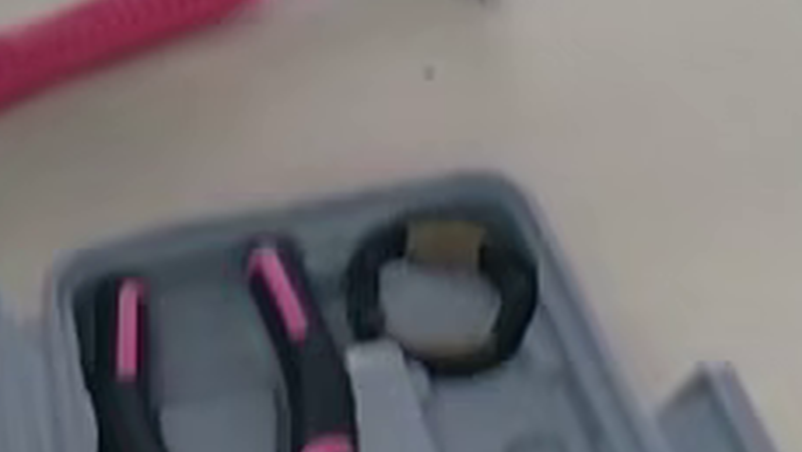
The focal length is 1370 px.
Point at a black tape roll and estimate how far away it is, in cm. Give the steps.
Position in the image: (460, 243)
Edge pixels: (357, 247), (523, 330)
Apparent size = √((523 − 357)² + (330 − 247)²) = 186 px
Physical size ≈ 4.4 cm
Distance from the camera = focal length × physical size ÷ apparent size = 1370 × 4.4 ÷ 186 = 32.4 cm
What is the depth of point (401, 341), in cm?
31.5
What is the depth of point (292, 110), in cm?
38.7
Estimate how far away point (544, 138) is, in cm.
37.9
